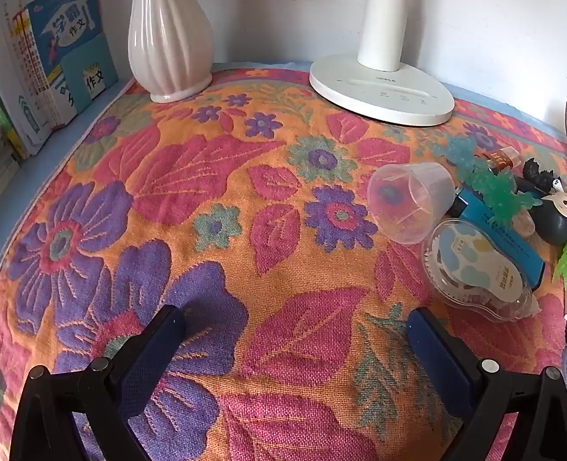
[request] Need the farther of the tape dispenser seen at (477, 272) and the white vase seen at (168, 32) from the camera.
(1) the white vase
(2) the tape dispenser
[reply] 1
[request] Is the spot at (233, 74) nearer to the point the photo was taken from than the spot at (336, 171)?
(1) No
(2) Yes
[reply] 1
[request] The spot at (160, 22) and the spot at (271, 334): which of them is farther from the lens?
(1) the spot at (160, 22)
(2) the spot at (271, 334)
[reply] 1
[request] How far do you reckon the white vase seen at (168, 32) is from the tape dispenser seen at (477, 272)?
(1) 13.9 cm
(2) 29.2 cm
[reply] 2
[request] For this image, is the spot at (394, 126) less than 10 cm away from the camera?
(1) Yes
(2) No
[reply] 2
[request] So how far is the spot at (394, 126) from the spot at (271, 334)?
(1) 39.5 cm
(2) 174.5 cm
(3) 83.1 cm
(4) 18.8 cm
[reply] 4
[request] Depth of the spot at (511, 243) from the viewer?
(1) 20.7 cm
(2) 11.1 cm
[reply] 2
[request] How long would a straight line from the spot at (160, 22) to the spot at (387, 382) be?
(1) 30.4 cm
(2) 273.4 cm
(3) 63.3 cm
(4) 131.5 cm
[reply] 1
